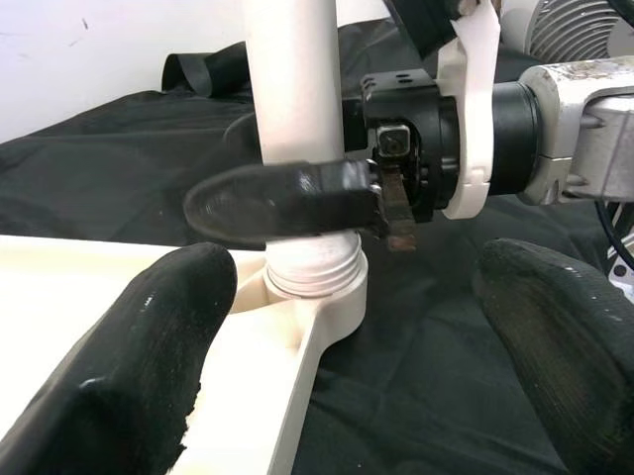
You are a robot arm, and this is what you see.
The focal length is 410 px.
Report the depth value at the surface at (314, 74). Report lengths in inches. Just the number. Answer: 5.5
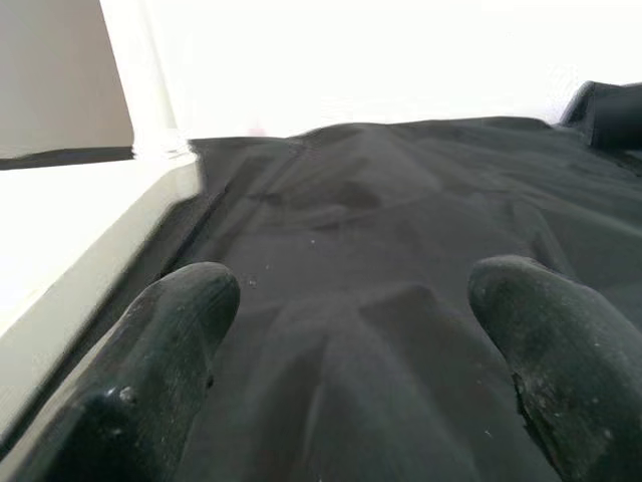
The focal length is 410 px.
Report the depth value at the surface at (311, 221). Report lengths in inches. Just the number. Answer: 13.5
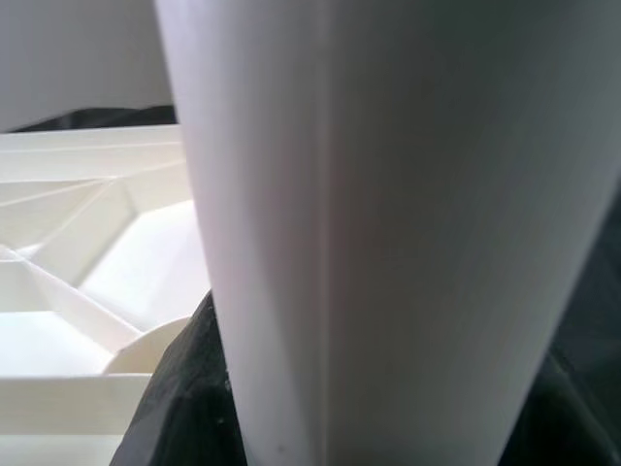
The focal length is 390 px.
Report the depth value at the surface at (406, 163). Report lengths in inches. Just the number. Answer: 1.6
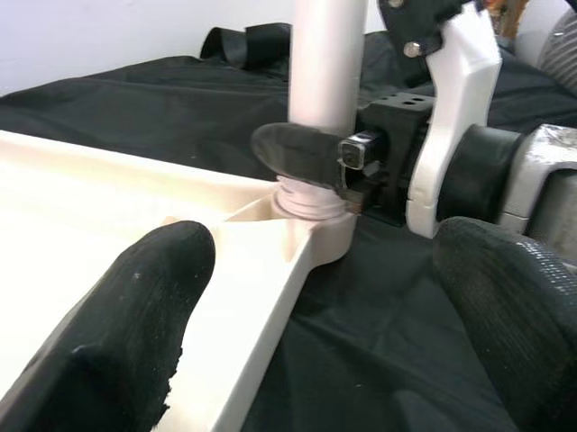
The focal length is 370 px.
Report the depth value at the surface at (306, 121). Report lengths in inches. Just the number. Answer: 7.0
